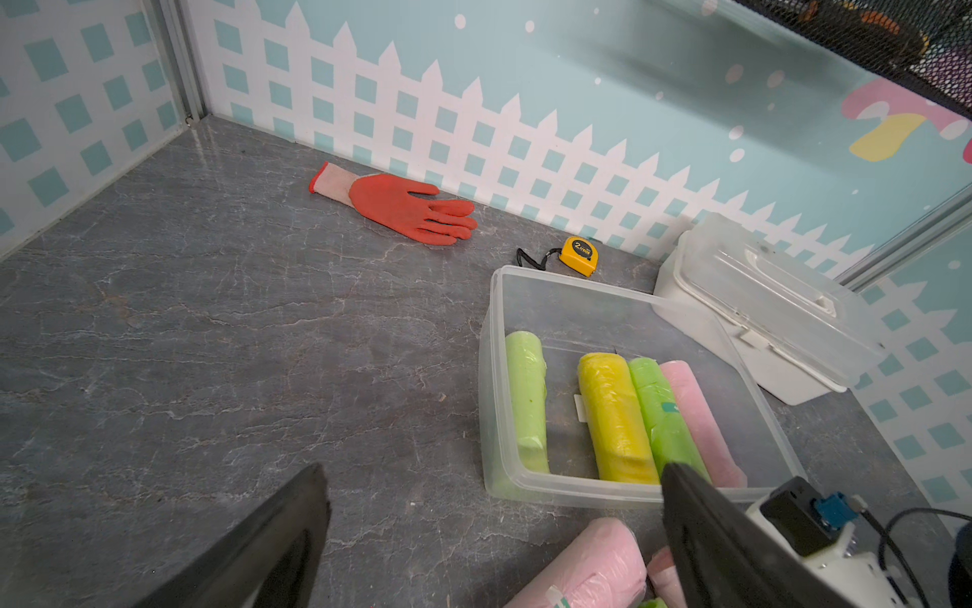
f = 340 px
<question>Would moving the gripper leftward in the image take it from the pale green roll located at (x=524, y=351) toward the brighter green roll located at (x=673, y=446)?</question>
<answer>no</answer>
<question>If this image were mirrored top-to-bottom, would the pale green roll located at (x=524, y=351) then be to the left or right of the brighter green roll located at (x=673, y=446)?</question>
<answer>left</answer>
